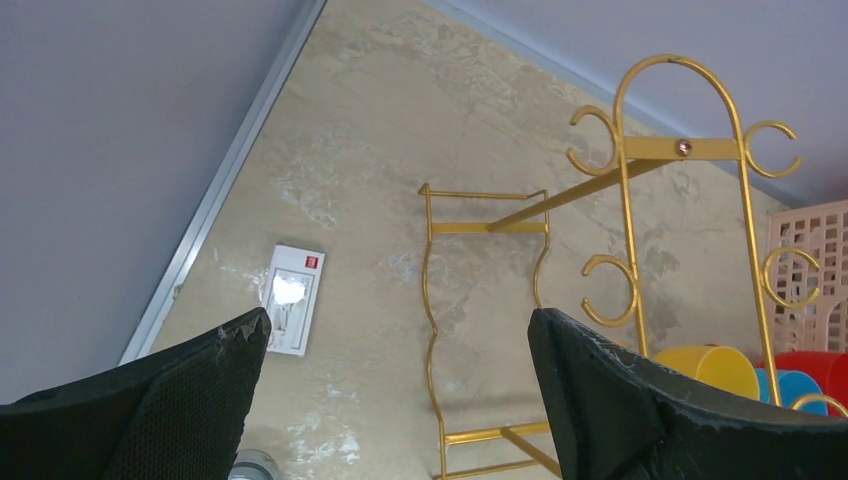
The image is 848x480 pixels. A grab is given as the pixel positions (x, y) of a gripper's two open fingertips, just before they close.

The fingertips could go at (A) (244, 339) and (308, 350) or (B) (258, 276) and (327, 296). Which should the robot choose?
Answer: B

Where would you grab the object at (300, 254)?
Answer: [[255, 294], [323, 305]]

